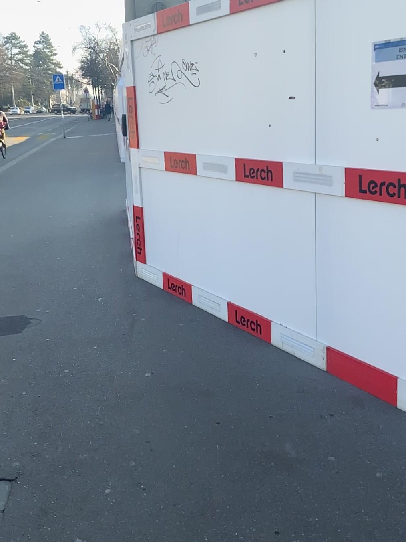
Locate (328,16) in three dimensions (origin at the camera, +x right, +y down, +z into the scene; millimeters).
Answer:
(619, -1247, 3056)

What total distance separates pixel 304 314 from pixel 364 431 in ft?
3.03

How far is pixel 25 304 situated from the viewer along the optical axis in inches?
189

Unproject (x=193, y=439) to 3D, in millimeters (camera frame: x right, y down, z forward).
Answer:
(-40, 750, 2890)

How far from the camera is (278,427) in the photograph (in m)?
2.95

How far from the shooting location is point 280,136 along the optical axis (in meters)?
3.56

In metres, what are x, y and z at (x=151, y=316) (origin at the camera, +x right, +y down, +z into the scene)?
(-0.36, 0.32, 4.55)

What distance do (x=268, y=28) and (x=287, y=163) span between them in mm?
760

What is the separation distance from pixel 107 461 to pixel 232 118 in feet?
7.26

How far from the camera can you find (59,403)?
3275 millimetres

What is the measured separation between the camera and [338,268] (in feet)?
11.0

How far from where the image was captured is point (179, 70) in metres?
4.51

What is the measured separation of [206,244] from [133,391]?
1.50 m

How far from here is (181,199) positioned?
479cm

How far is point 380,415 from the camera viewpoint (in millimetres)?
3004

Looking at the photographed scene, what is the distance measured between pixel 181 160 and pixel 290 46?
1.47 m

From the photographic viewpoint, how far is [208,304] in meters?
4.64

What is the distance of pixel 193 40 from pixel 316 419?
262cm
